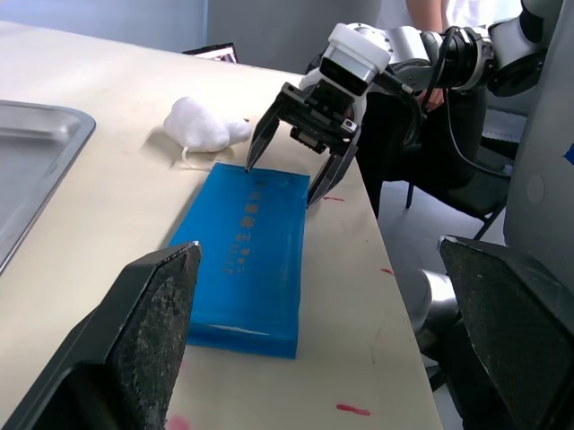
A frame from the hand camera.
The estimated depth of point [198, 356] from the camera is 18.2 cm.
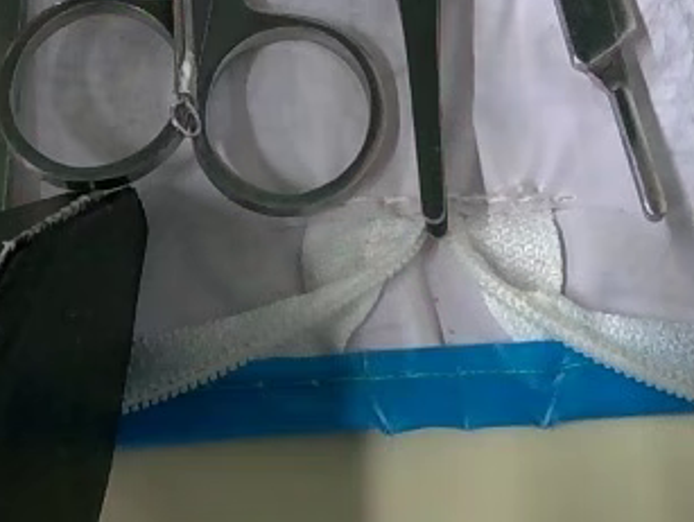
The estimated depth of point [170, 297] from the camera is 9.9 cm.
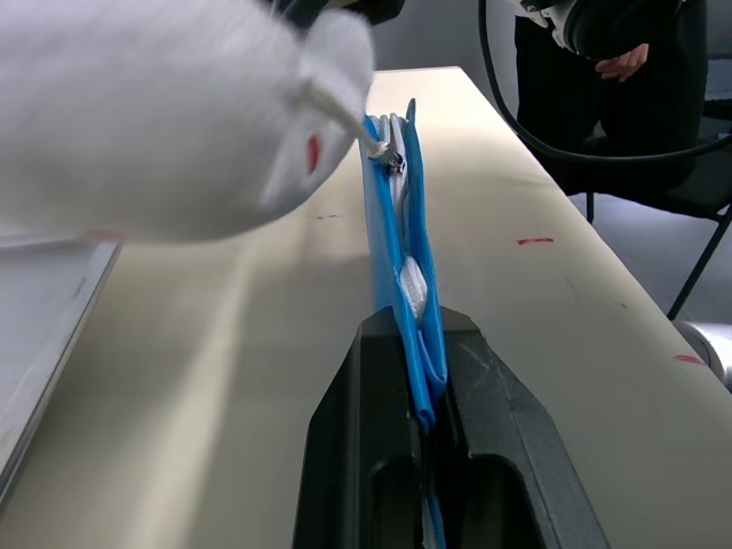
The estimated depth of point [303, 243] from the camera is 26.7 cm.
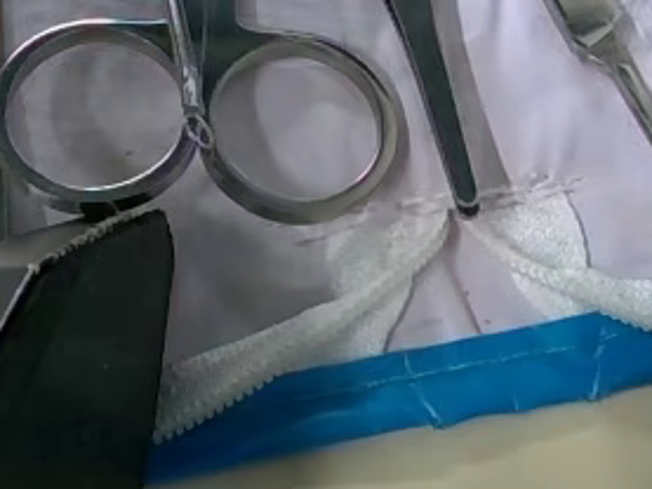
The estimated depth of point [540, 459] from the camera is 9.0 cm.
